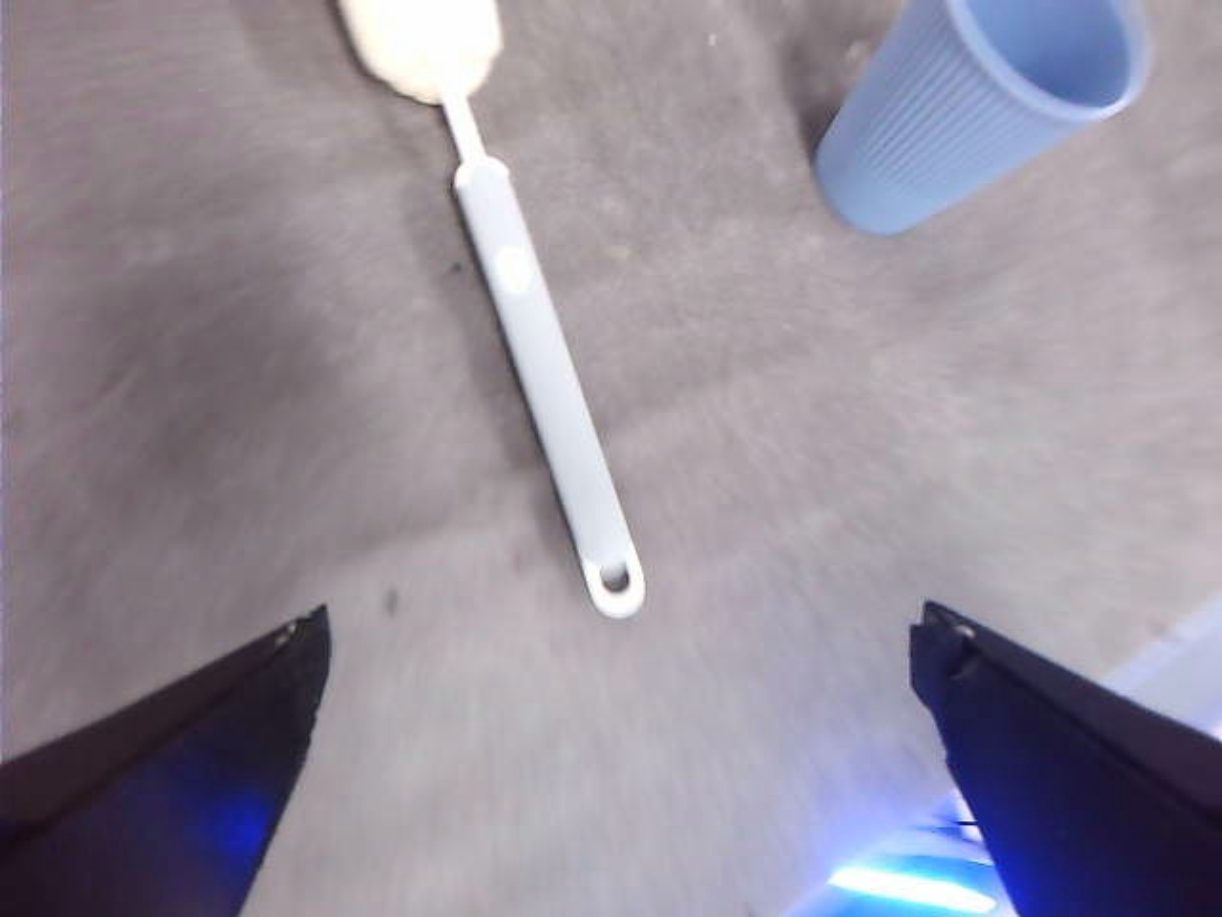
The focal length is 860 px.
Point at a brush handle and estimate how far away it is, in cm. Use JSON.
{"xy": [482, 180], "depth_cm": 31.1}
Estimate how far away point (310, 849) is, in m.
0.086
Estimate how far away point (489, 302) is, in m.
0.318
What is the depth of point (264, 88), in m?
0.313
